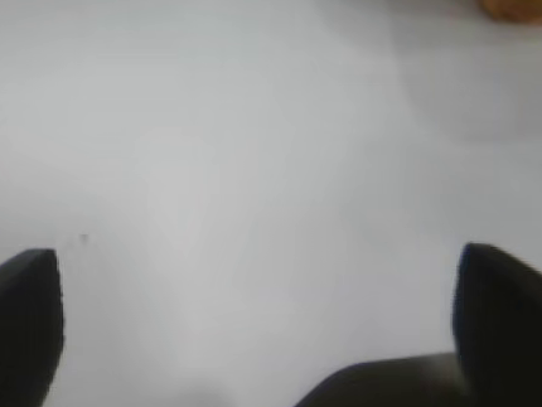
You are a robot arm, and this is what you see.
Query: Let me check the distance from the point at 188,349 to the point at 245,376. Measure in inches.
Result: About 1.2 in apart.
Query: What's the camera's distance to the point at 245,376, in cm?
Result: Looks like 33.7 cm.
